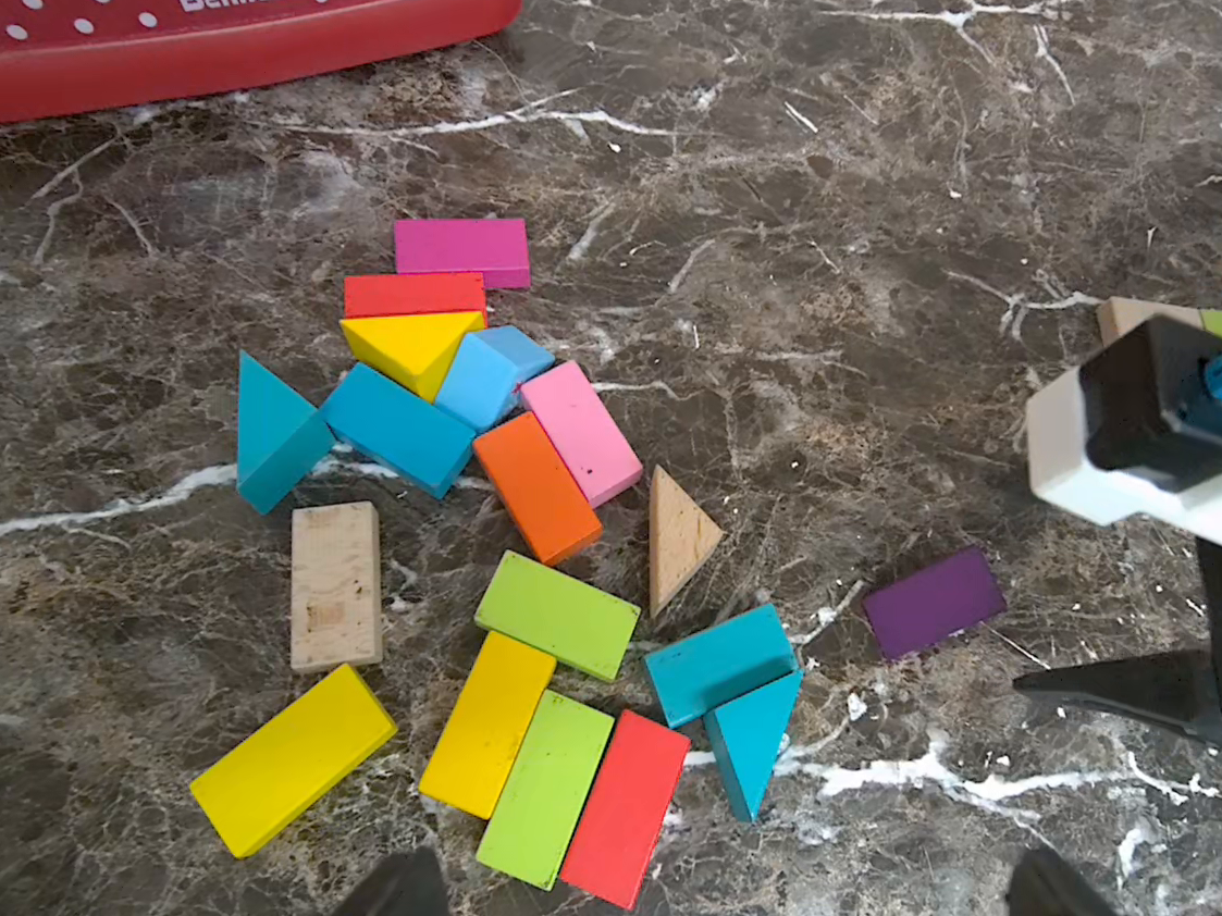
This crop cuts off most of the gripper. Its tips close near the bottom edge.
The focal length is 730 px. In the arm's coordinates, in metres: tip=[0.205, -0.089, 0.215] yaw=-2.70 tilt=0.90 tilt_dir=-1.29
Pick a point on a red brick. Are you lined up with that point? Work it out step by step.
Red brick: at (625, 805)
Where the gripper would land if it went straight down: (614, 842)
Gap right in the image: about 0.003 m
Gap up in the image: about 0.012 m
Image right, in the arm's axes = (cos(yaw), sin(yaw)) = (cos(-2.70), sin(-2.70)) = (-0.904, -0.427)
Image up, in the arm's axes = (-sin(yaw), cos(yaw)) = (0.427, -0.904)
Move = gap right * image right + gap up * image up = 0.003 * (-0.904, -0.427) + 0.012 * (0.427, -0.904) = (0.002, -0.012) m
Goal = tip + move = (0.205, -0.089) + (0.002, -0.012) = (0.207, -0.101) m
Length of the move = sqrt(0.002^2 + (-0.012)^2) = 0.012 m
Lined up (within 0.02 m)? 0.012 < 0.02, so yes
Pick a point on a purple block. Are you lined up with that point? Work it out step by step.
Purple block: at (935, 601)
Where the gripper would land if it went straight down: (614, 842)
Gap right in the image: about 0.144 m
Gap up in the image: about 0.094 m
Image right, in the arm's axes = (cos(yaw), sin(yaw)) = (cos(-2.70), sin(-2.70)) = (-0.904, -0.427)
Image up, in the arm's axes = (-sin(yaw), cos(yaw)) = (0.427, -0.904)
Move = gap right * image right + gap up * image up = 0.144 * (-0.904, -0.427) + 0.094 * (0.427, -0.904) = (-0.090, -0.146) m
Goal = tip + move = (0.205, -0.089) + (-0.090, -0.146) = (0.115, -0.235) m
Length of the move = sqrt((-0.090)^2 + (-0.146)^2) = 0.172 m
Lined up (within 0.02 m)? 0.172 >= 0.02, so no
